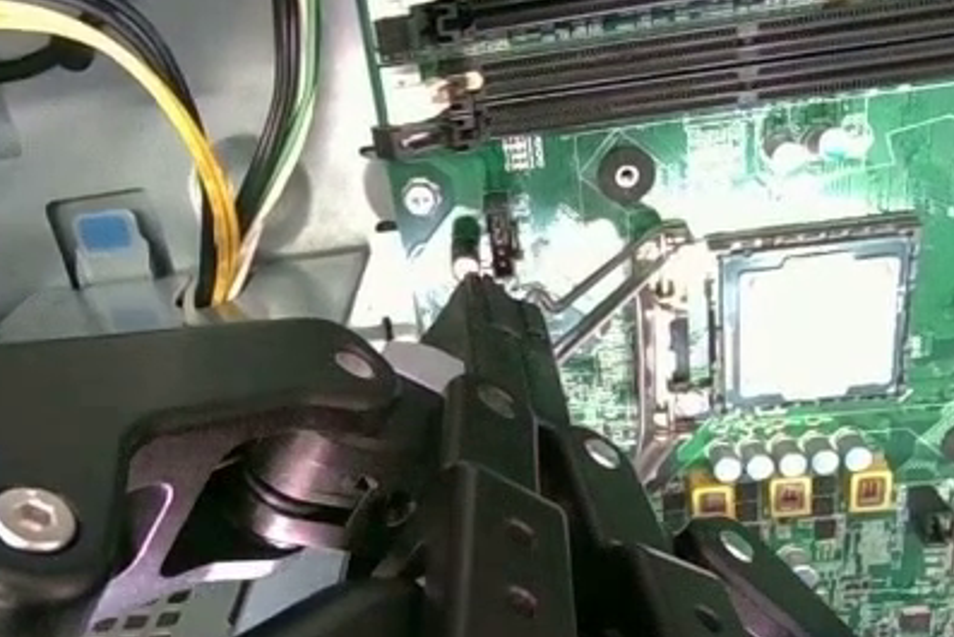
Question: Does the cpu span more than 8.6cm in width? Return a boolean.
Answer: False

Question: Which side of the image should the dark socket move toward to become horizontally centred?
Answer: Left.

